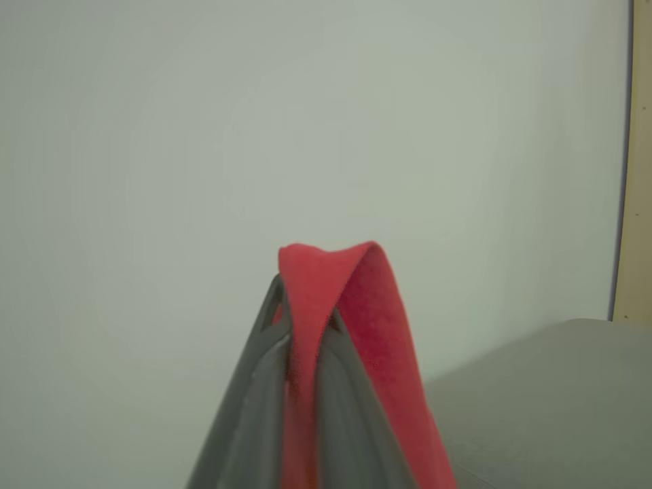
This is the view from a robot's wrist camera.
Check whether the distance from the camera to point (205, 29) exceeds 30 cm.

yes

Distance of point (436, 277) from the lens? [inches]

Around 30 in.

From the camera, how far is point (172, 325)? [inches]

18 in or so.

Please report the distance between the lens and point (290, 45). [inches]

21 in.

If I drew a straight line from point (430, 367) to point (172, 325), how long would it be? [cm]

I'd say 56 cm.

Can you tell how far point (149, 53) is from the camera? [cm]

Roughly 41 cm from the viewpoint.

